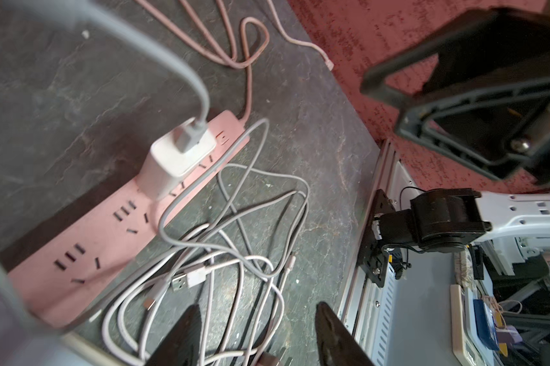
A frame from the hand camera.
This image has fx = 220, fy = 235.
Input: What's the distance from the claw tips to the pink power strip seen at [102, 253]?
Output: 12.4 cm
